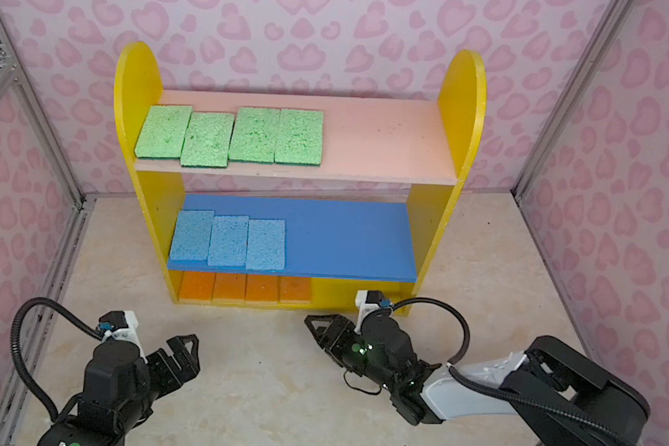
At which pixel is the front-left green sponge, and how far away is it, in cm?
(163, 135), 71.8 cm
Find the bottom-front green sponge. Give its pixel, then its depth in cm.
(206, 145), 70.8 cm
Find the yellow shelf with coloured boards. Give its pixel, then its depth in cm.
(198, 250), 91.9 cm
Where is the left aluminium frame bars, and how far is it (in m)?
(8, 60), 0.925 m
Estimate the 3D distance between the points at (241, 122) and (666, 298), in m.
0.807
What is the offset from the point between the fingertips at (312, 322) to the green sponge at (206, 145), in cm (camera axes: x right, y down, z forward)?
-17.7, -30.6, -18.5
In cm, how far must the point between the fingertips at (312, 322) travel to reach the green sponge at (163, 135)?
44.1
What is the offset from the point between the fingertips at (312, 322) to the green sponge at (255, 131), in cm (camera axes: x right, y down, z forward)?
-10.3, -33.1, -16.7
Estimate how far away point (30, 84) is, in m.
1.000
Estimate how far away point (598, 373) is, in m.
0.496
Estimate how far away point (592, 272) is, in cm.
100.7
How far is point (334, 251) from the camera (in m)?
0.925
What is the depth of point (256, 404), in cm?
88.2
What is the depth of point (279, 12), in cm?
91.7
